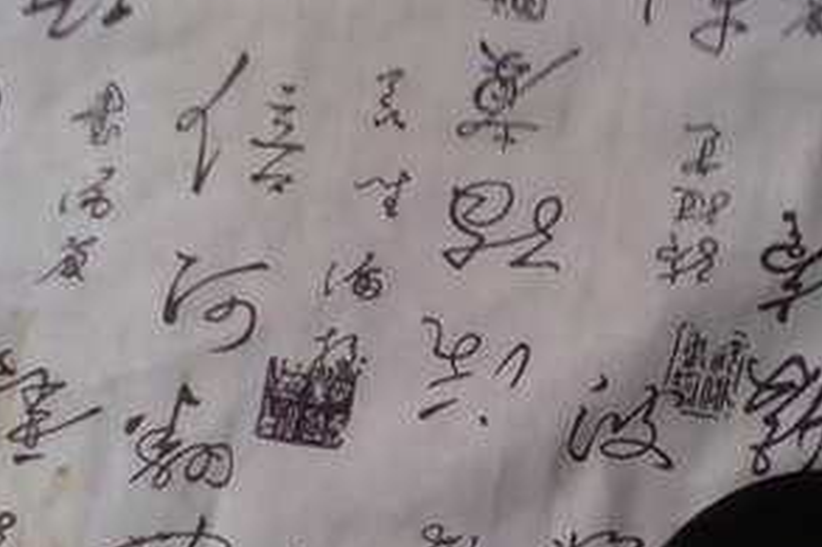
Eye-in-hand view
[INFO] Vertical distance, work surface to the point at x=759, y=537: 1.5 centimetres
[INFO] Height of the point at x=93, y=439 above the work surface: 0.0 centimetres
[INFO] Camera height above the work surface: 43.2 centimetres
